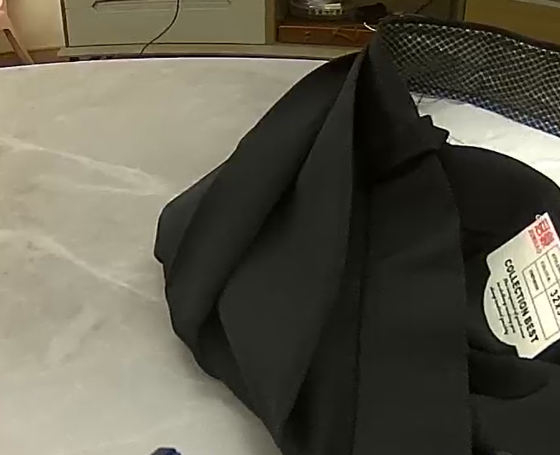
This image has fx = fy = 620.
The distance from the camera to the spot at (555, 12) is 136.6 centimeters.
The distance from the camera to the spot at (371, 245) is 28.3 centimeters.
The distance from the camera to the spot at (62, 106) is 52.1 centimeters.
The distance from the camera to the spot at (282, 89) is 52.8 centimeters.
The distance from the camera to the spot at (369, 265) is 27.8 centimeters.
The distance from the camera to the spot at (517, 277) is 28.0 centimeters.
